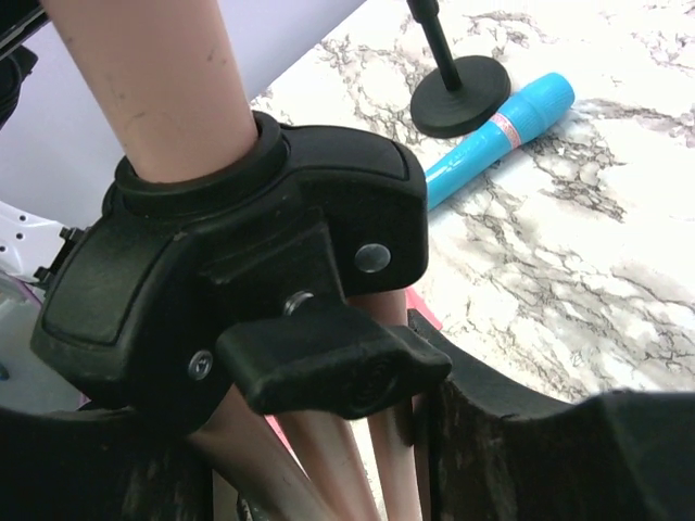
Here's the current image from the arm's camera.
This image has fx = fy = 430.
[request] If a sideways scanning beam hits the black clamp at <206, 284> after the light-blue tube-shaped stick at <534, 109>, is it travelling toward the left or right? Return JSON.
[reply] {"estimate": "left"}
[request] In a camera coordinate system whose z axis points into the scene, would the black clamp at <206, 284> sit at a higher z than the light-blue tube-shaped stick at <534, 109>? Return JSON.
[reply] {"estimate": "no"}
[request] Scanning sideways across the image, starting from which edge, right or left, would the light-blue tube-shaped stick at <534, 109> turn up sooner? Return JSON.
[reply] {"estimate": "right"}
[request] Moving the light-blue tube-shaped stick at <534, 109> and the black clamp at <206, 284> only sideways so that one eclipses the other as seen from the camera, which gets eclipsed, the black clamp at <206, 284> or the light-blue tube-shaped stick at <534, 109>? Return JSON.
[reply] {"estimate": "the light-blue tube-shaped stick"}
